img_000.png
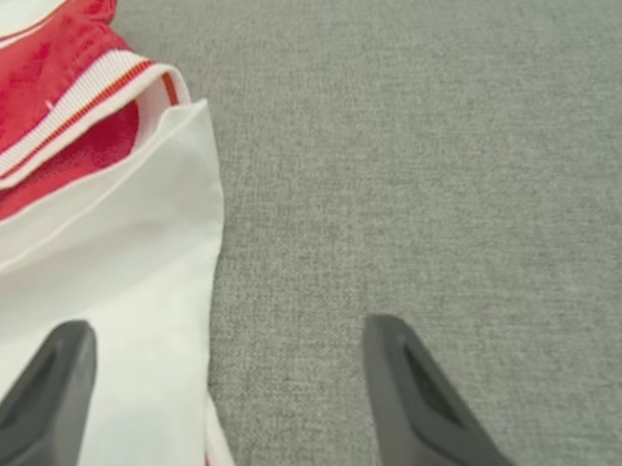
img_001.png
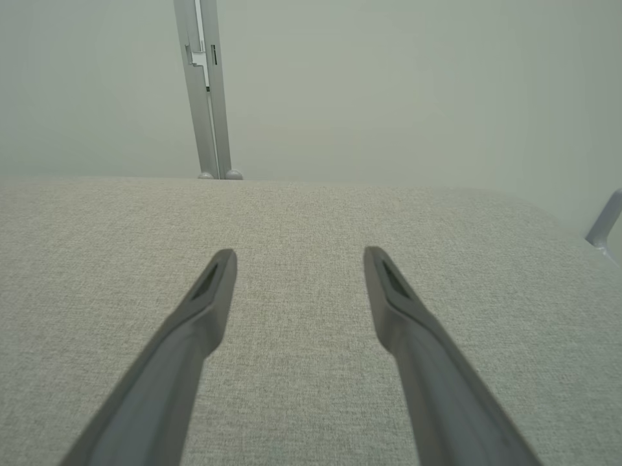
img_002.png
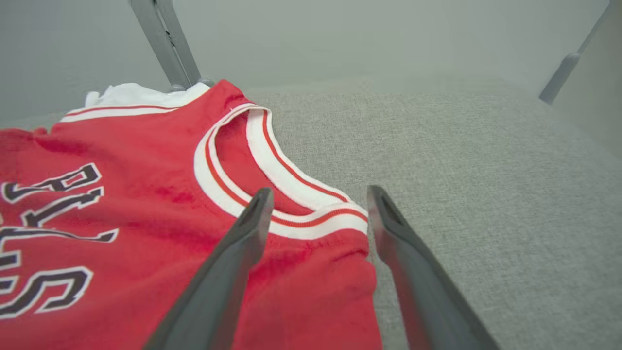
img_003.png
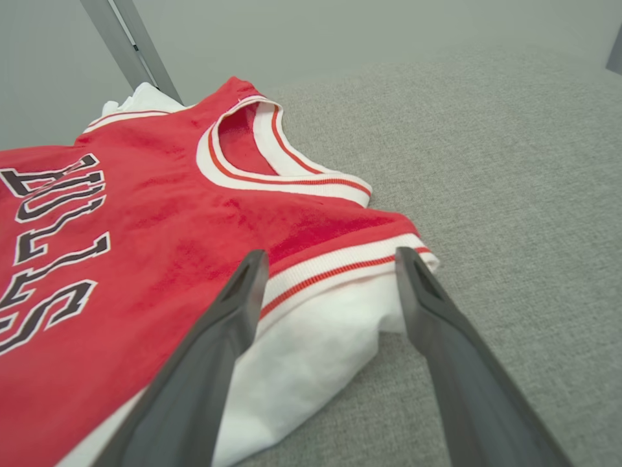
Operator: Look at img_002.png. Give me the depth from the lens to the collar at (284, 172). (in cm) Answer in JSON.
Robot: {"value_cm": 16.8}
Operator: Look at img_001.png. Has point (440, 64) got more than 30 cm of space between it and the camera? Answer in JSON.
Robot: {"value": true}
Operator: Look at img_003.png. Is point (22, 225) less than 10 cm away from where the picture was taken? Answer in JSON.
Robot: {"value": false}
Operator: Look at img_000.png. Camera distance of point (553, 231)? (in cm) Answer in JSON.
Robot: {"value_cm": 18.0}
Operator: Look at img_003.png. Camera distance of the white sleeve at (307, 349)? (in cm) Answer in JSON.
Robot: {"value_cm": 10.2}
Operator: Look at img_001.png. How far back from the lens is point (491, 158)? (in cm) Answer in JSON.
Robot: {"value_cm": 76.7}
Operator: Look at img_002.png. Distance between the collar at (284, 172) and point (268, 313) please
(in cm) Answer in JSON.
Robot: {"value_cm": 9.1}
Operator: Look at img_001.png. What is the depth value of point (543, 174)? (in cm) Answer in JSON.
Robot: {"value_cm": 79.5}
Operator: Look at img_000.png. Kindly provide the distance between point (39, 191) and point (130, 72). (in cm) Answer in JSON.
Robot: {"value_cm": 4.1}
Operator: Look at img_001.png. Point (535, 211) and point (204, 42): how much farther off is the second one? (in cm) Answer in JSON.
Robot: {"value_cm": 19.7}
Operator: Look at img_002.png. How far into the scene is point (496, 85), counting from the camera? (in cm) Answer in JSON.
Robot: {"value_cm": 26.7}
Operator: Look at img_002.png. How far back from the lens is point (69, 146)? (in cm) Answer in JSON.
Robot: {"value_cm": 18.3}
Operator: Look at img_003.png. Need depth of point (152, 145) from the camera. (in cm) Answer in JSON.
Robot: {"value_cm": 24.3}
